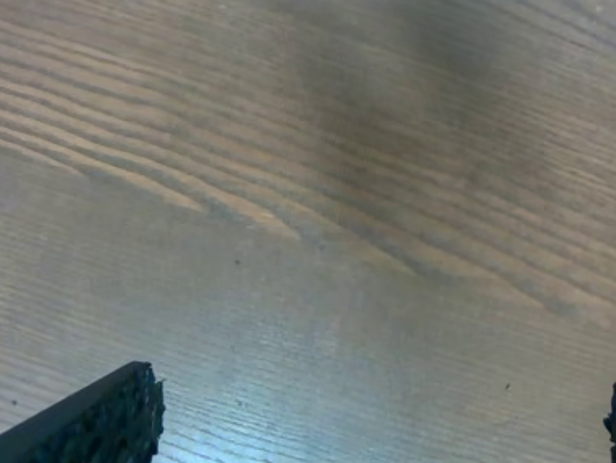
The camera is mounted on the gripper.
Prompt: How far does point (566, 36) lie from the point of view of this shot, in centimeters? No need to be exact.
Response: 36 cm

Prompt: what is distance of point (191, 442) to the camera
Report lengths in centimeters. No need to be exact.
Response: 32 cm

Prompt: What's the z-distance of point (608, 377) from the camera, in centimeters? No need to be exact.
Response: 32 cm

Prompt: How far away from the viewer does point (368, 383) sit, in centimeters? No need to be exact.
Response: 32 cm

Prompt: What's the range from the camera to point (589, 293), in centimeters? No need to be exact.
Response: 33 cm

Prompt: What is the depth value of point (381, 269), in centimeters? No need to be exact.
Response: 33 cm

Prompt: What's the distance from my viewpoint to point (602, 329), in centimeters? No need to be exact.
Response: 32 cm

